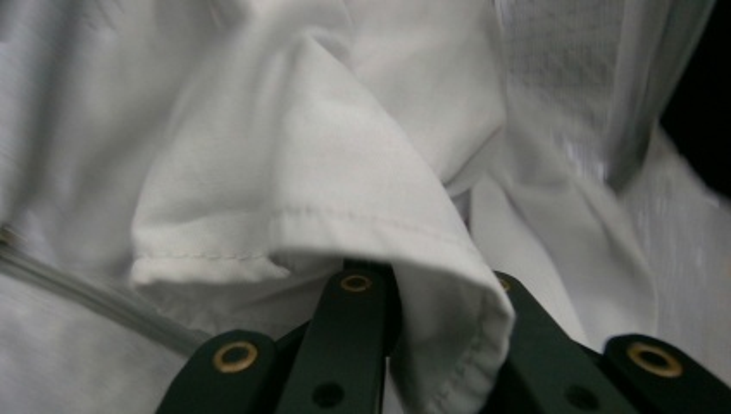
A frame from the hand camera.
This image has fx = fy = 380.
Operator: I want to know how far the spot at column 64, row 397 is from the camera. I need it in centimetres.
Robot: The depth is 10.9 centimetres.
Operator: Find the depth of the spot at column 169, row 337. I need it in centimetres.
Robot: 12.8 centimetres, roughly.
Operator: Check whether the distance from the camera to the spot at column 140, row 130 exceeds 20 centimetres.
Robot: no
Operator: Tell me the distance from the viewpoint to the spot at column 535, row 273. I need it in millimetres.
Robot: Close to 172 millimetres.
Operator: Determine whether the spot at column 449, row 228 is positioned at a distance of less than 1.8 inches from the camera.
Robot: no
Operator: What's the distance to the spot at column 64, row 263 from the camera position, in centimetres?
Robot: Maybe 14.2 centimetres.
